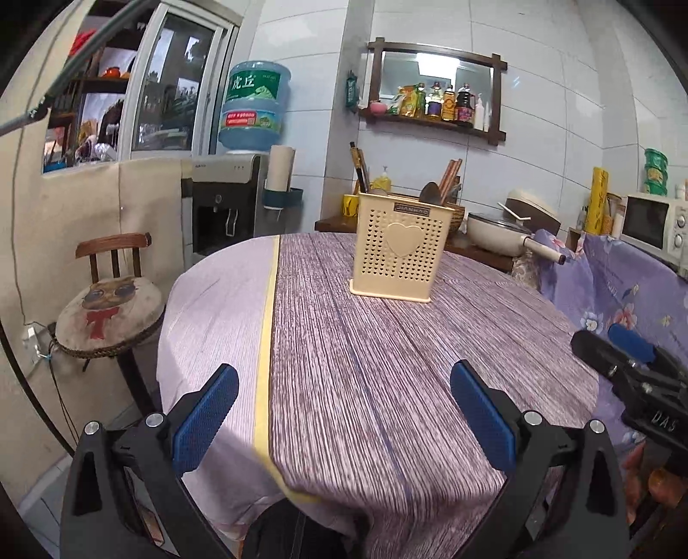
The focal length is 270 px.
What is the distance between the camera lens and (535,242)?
730mm

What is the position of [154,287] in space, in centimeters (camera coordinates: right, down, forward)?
(-49.4, -0.2, 55.7)

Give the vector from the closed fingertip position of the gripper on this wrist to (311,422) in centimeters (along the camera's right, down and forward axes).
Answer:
(-2.5, 6.6, 4.8)

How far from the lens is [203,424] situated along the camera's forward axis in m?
0.073

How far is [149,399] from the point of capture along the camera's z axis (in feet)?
1.842

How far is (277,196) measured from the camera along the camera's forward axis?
866mm

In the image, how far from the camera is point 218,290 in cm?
35.8

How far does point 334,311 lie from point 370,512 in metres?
0.250

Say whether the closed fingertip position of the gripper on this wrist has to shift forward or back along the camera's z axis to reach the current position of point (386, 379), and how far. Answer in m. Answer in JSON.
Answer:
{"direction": "forward", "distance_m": 0.104}

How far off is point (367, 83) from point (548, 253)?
1222 millimetres

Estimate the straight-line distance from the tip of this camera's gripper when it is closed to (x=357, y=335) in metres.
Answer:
0.174

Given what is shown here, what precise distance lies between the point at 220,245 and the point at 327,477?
99.9cm

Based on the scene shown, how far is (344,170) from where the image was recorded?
118.9cm

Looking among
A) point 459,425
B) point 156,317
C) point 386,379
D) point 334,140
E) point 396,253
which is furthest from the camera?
point 334,140

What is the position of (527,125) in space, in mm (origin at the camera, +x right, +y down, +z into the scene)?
(970, -864, 939)

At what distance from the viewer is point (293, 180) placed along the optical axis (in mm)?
1046

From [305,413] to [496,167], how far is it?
4.645 feet

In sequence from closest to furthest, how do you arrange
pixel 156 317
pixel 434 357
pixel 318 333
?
pixel 434 357 → pixel 318 333 → pixel 156 317

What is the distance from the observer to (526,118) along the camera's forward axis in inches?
36.36

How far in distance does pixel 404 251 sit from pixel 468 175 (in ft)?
3.575

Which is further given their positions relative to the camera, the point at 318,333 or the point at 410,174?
the point at 410,174

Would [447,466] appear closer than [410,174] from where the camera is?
Yes

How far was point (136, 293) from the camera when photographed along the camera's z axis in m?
0.503

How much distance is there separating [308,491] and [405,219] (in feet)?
1.106

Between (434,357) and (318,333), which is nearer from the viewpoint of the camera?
(434,357)

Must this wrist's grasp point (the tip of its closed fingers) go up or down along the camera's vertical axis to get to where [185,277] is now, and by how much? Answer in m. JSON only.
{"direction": "up", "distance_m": 0.054}

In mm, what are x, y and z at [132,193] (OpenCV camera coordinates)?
(-722, -324, 635)
